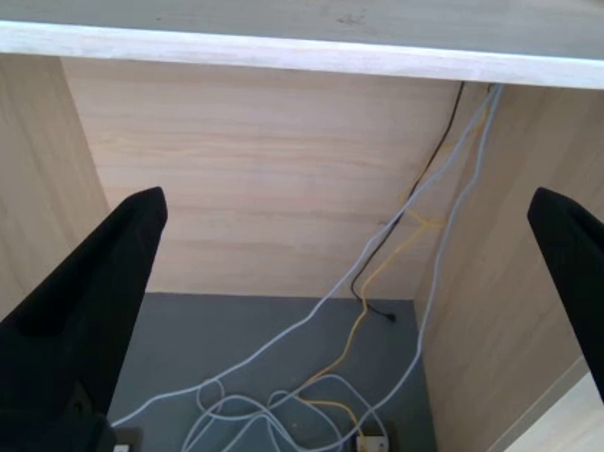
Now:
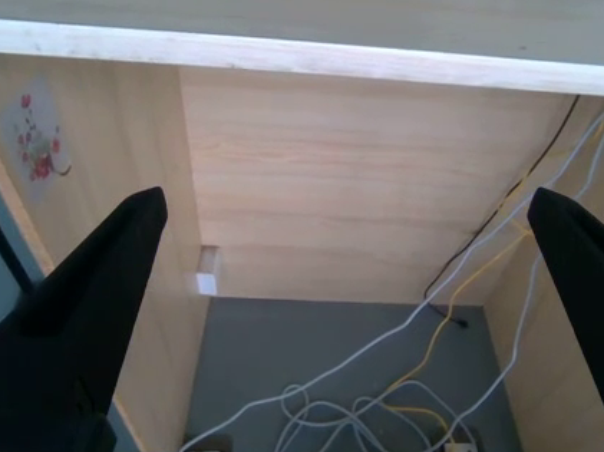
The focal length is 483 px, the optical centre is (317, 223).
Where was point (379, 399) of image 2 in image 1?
[295, 393]
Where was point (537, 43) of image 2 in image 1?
[152, 12]
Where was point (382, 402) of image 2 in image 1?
[297, 396]
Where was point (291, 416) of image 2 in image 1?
[204, 410]
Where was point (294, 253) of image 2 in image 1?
[213, 246]
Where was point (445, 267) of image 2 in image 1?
[366, 261]
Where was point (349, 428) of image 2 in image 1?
[261, 421]
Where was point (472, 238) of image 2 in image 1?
[387, 231]
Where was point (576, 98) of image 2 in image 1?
[461, 86]
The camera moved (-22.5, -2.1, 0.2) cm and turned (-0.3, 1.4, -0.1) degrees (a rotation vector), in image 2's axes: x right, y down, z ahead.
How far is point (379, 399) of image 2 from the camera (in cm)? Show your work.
In image 1: (295, 393)
Lens distortion: small
Without the rotation = (295, 393) rotated by (0.3, -1.4, 0.1) degrees = (283, 390)
Parallax in x = 283 - 379 = -96 px
Pixels from centre = 283 - 317 = -34 px
Depth = (focal length * move right - pixels from centre * move ahead) / parallax = (483 * (-22.5) - (-34) * 0.2) / (-96) = (-10867.5 - (-6.8)) / (-96) = -10860.7 / (-96) = 113.1 cm
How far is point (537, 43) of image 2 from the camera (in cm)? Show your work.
In image 1: (152, 12)
Lens distortion: small
Without the rotation = (152, 12) rotated by (0.3, -1.4, 0.1) degrees = (139, 7)
Parallax in x = 139 - 537 = -398 px
Pixels from centre = 139 - 317 = -178 px
Depth = (focal length * move right - pixels from centre * move ahead) / parallax = (483 * (-22.5) - (-178) * 0.2) / (-398) = (-10867.5 - (-35.6)) / (-398) = -10831.9 / (-398) = 27.2 cm
